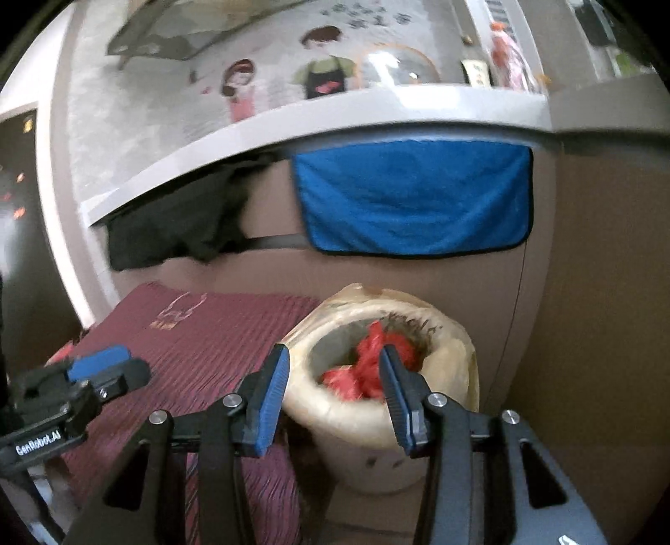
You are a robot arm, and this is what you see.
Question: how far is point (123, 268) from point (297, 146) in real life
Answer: about 65.7 cm

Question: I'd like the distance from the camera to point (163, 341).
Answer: about 40.7 cm

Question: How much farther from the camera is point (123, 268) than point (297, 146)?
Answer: about 23.4 cm

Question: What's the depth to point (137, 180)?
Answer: about 46.1 cm

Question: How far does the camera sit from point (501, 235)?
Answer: about 31.6 cm

